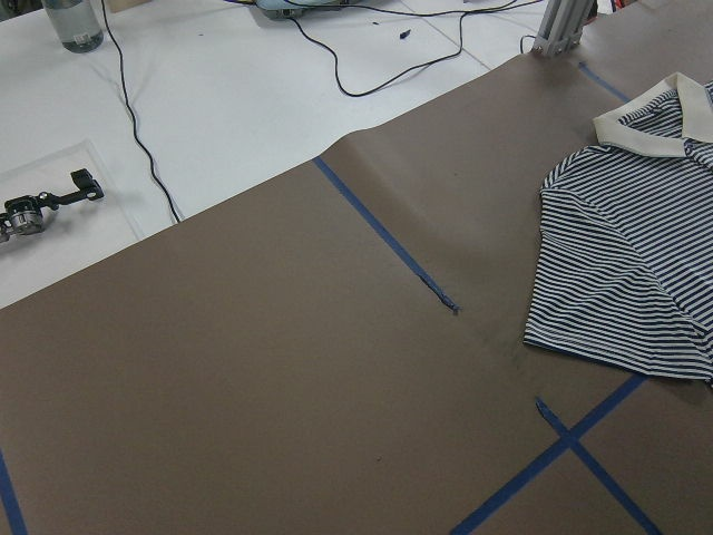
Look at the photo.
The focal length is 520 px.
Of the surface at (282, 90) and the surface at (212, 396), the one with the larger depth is the surface at (282, 90).
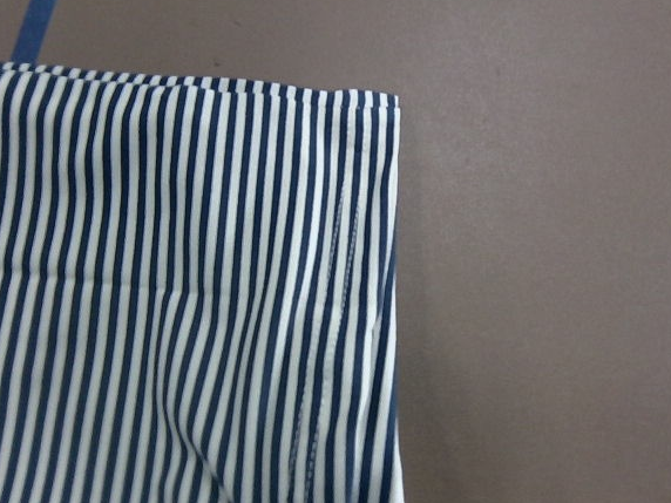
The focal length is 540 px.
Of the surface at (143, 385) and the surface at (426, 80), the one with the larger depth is the surface at (426, 80).
